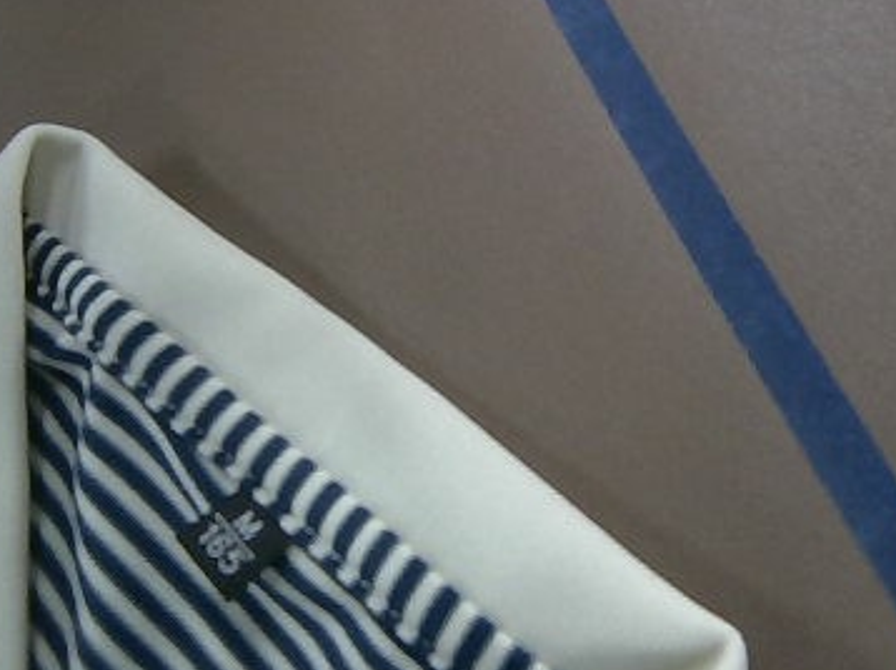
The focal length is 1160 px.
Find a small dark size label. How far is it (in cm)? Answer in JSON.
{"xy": [236, 538], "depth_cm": 18.8}
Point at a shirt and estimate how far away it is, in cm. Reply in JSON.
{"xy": [91, 513], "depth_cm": 19.5}
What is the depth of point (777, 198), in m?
0.194
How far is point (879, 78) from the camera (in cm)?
19.7
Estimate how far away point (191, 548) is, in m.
0.190
